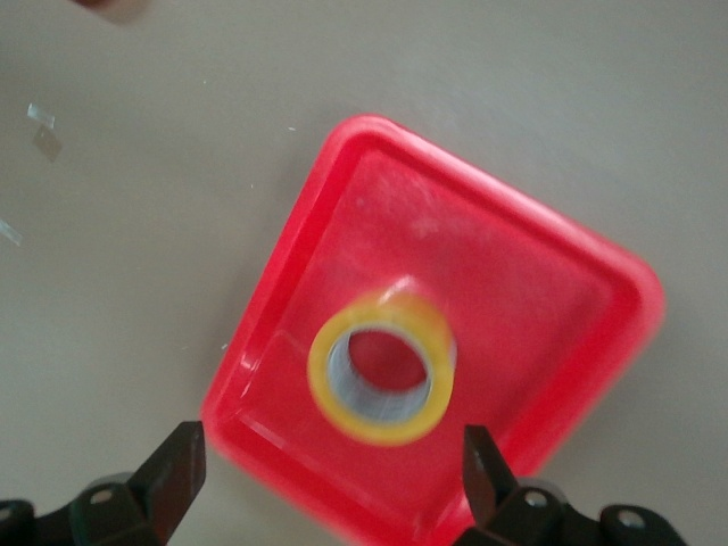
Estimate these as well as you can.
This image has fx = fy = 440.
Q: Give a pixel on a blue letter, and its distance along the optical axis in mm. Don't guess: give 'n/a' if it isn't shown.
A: n/a
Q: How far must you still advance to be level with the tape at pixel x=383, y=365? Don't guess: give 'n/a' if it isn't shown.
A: 216mm along the approach axis.
